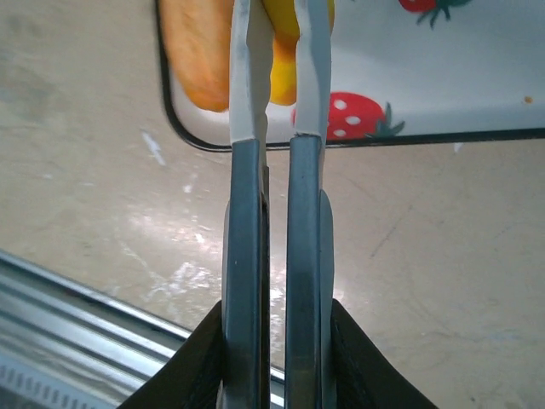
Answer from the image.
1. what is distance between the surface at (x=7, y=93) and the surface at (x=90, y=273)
18 cm.
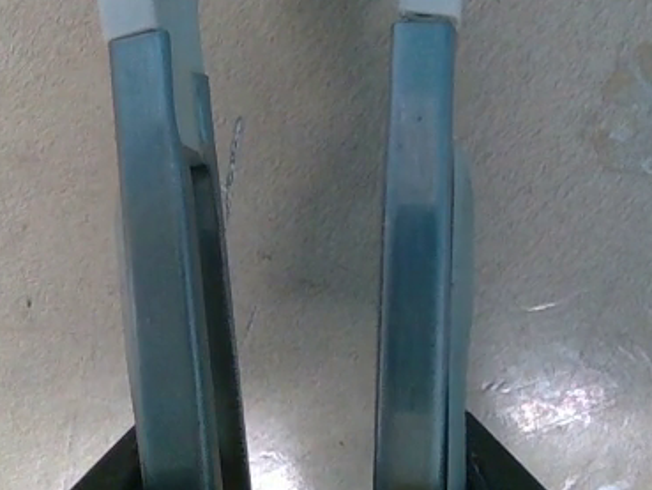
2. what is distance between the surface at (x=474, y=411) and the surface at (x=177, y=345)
7 cm.
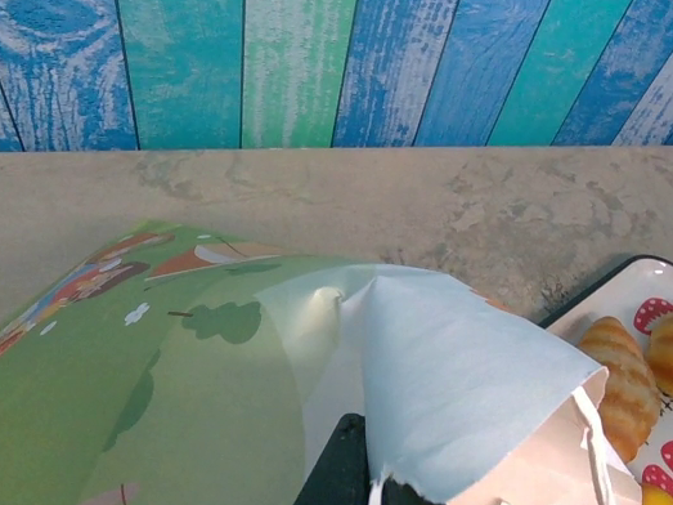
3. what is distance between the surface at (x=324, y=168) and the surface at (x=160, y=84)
16 cm.
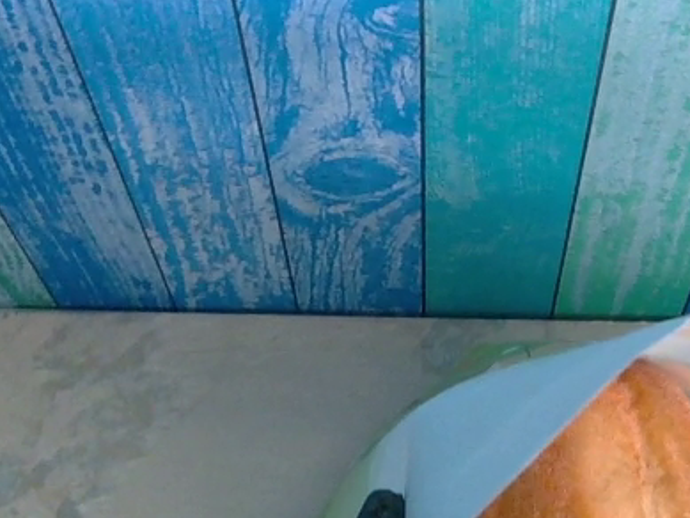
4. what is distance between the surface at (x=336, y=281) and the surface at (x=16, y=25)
25 cm.
